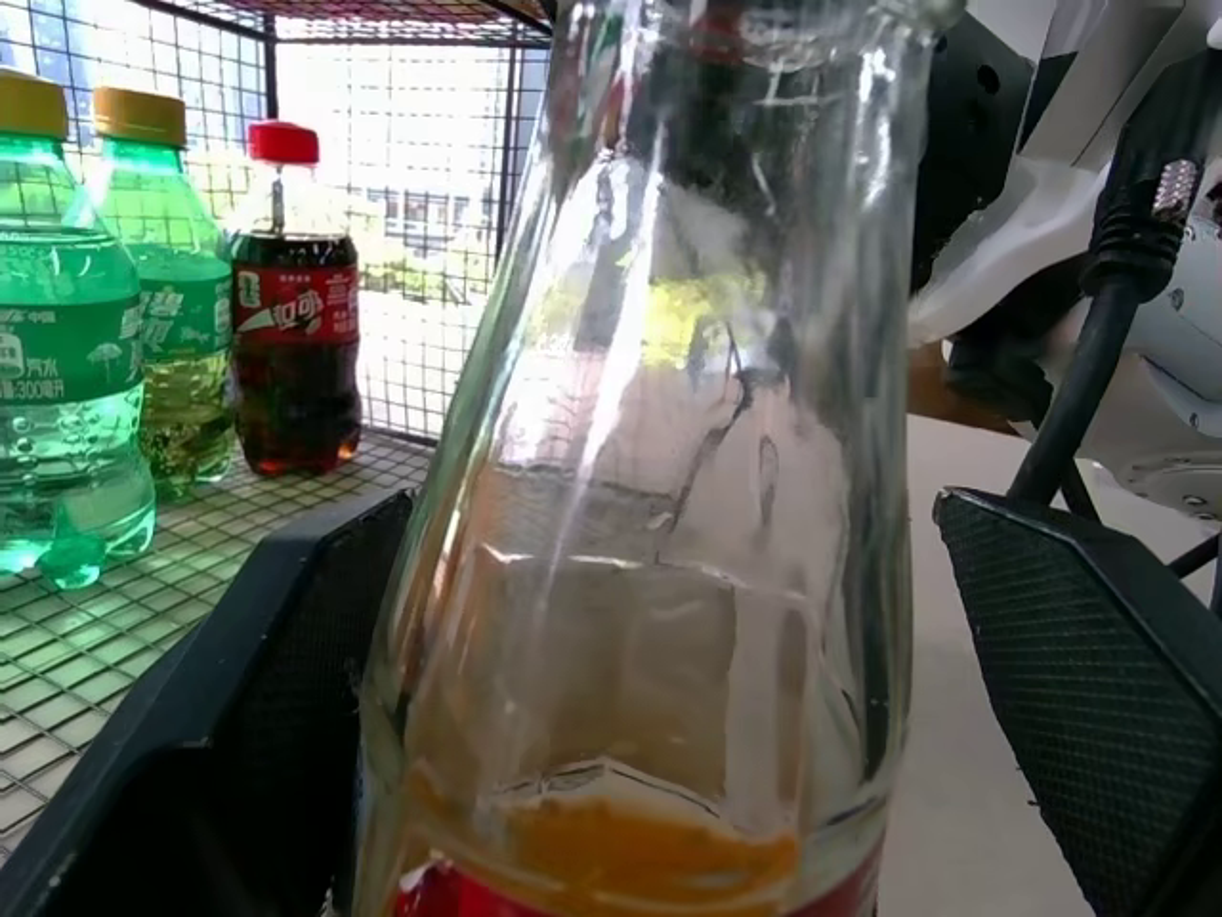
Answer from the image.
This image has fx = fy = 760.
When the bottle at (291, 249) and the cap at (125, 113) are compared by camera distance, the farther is the bottle.
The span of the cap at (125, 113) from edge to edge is 18 millimeters.
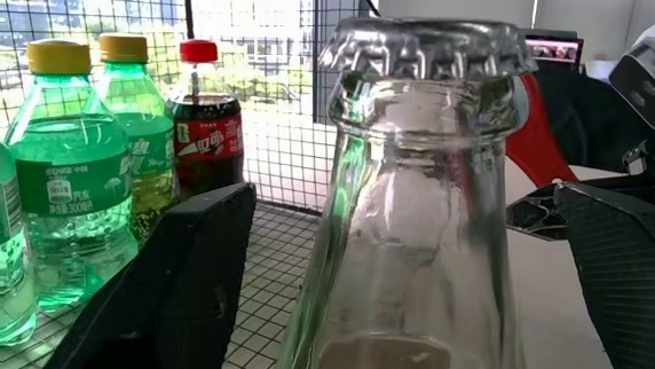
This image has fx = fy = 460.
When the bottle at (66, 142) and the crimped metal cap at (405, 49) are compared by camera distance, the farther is the bottle.
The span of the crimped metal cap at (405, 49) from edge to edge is 11 millimeters.
